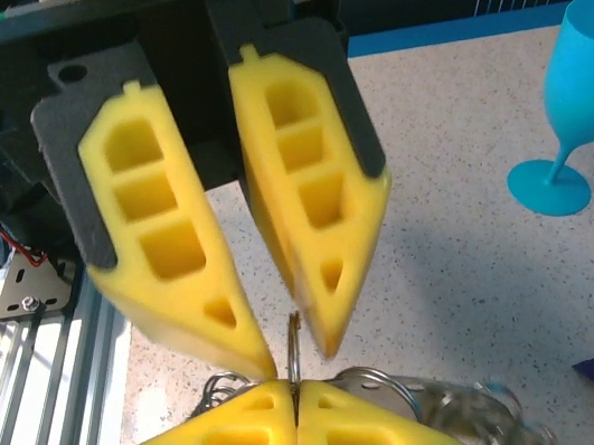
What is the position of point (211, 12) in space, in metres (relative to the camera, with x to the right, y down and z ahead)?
(-0.020, -0.048, 0.102)

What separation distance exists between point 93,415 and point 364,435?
0.329 metres

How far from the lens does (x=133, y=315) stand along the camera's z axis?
0.277 feet

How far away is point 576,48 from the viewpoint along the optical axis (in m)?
0.303

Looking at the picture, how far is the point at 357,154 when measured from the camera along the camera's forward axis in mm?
95

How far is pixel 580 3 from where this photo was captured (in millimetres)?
324

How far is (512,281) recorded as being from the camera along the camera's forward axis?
0.369 metres

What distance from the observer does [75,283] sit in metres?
0.399

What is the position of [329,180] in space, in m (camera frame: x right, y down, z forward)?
(0.007, -0.009, 0.093)

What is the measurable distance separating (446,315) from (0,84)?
33.5 cm

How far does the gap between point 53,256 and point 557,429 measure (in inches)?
17.39

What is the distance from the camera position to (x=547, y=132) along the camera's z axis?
0.482 meters

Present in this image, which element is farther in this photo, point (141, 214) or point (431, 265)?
point (431, 265)

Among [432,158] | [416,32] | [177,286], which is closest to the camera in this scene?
[177,286]

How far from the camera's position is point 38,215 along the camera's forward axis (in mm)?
379

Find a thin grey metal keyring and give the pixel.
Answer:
(293, 349)

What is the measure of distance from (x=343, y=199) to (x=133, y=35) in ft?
0.208

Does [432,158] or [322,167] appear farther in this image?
[432,158]
